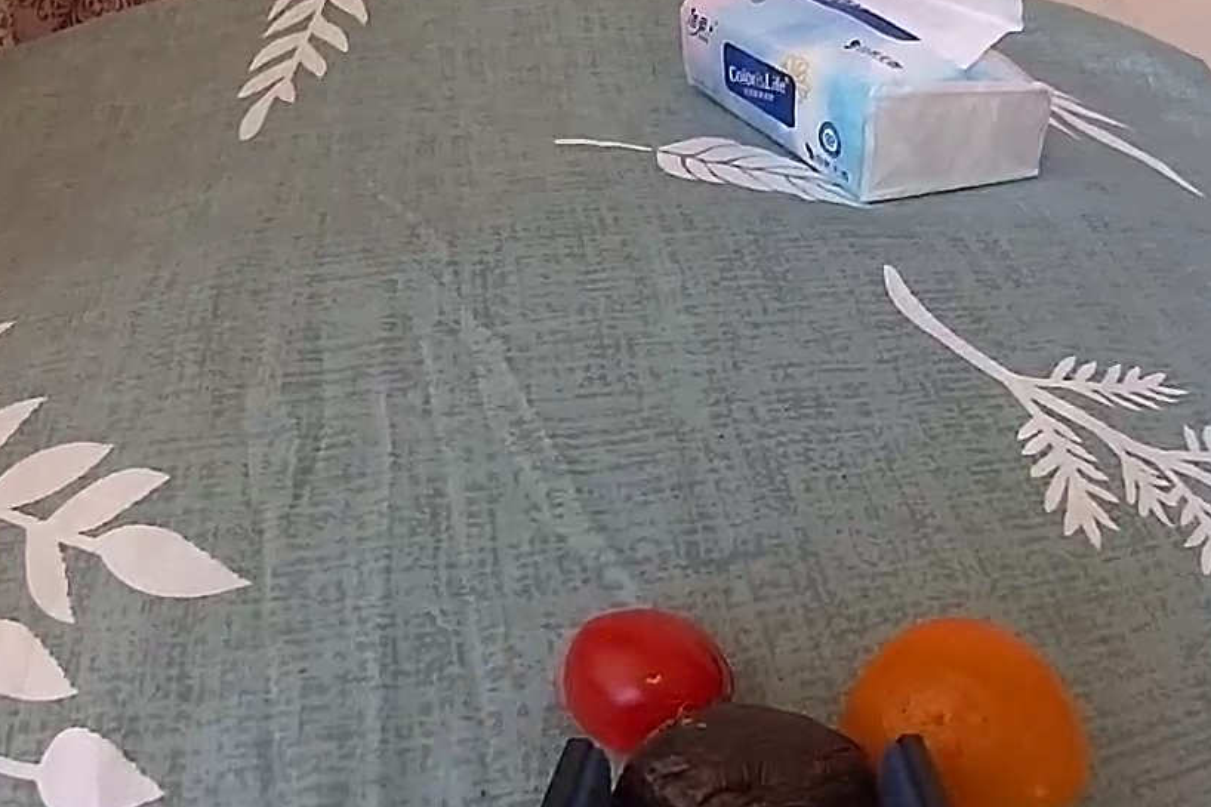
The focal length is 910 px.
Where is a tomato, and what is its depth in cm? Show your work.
Pixel: (644, 677)
Edges: (568, 713), (705, 631)
Span in pixels = √((705 - 568)² + (713 - 631)²) = 160 px
Actual span ≈ 2.7 cm
Distance = focal length · actual span / span in pixels = 910 · 2.7 / 160 = 15.4 cm
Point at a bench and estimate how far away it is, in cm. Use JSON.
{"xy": [400, 384], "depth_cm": 21.1}
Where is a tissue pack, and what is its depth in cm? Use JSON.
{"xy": [862, 73], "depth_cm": 26.8}
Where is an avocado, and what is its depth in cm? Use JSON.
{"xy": [743, 798], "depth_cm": 11.6}
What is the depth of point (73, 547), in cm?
16.5
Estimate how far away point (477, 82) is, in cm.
33.2
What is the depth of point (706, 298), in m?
0.24
